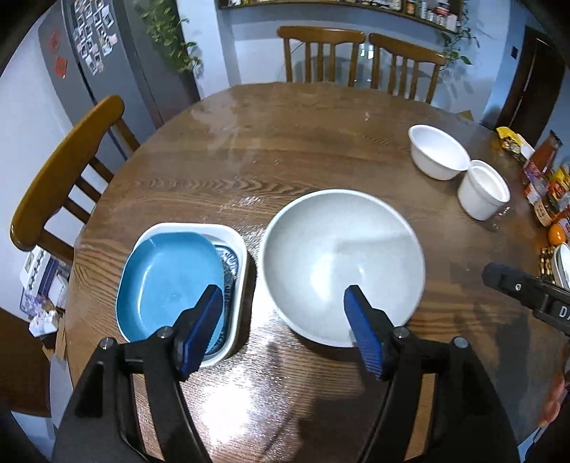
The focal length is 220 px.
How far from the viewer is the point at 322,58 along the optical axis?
0.809 m

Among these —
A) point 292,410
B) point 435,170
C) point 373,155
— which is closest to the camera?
point 292,410

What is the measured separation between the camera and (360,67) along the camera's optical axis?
88.6 cm

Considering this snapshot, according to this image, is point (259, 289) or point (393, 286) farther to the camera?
point (259, 289)

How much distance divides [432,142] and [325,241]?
0.274 m

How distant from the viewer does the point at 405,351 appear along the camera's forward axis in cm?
6.1

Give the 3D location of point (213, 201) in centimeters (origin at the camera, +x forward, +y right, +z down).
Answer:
(26.6, -9.2, -3.9)

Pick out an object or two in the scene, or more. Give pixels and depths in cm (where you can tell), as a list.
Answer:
- round brown wooden table (285,150): 31.2 cm
- pot (482,188)
- white rectangular dish (239,249): 20.2 cm
- blue-patterned plate (228,263)
- large round pale-grey ceramic bowl (341,263): 21.5 cm
- blue rounded plate (167,281): 19.8 cm

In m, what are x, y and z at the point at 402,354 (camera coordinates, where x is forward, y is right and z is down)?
(0.060, 0.041, 0.043)

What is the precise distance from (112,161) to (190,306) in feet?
4.654

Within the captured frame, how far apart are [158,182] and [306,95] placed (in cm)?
36.1

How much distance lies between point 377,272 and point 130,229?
31.4cm

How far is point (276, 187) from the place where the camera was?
27.3 cm

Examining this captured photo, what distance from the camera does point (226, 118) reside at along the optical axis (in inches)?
15.10

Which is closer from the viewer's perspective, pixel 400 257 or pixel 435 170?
pixel 400 257

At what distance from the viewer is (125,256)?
22.9 centimetres

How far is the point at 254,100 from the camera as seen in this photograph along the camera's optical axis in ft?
1.372

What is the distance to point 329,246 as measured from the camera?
0.712ft
